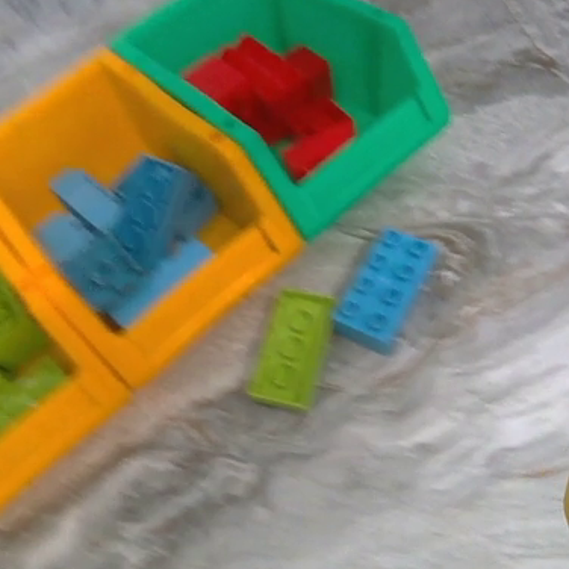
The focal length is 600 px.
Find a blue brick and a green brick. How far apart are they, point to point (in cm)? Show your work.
Blue brick: pixel (386, 291), depth ≈ 31.1 cm
Green brick: pixel (292, 347), depth ≈ 31.8 cm
Difference across the image ≈ 5.7 cm
Depth difference = 31.8 − 31.1 = 0.7 cm
Total distance = √(difference across the image² + depth difference²) = √(5.7² + 0.7²) = 5.7 cm
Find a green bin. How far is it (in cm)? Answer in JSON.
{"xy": [376, 47], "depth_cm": 35.2}
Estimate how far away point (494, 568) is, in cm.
25.4
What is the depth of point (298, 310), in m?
0.326
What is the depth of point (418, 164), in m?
0.375
